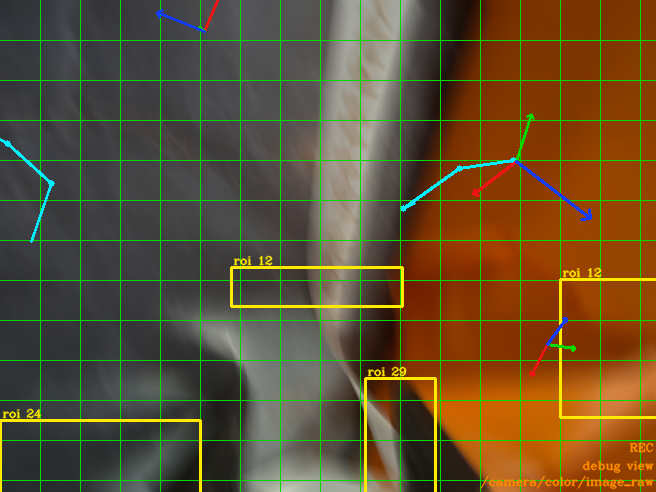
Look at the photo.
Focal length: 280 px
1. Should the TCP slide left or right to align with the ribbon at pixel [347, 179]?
right
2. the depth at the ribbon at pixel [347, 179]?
~106mm
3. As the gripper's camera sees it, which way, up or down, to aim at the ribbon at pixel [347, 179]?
up
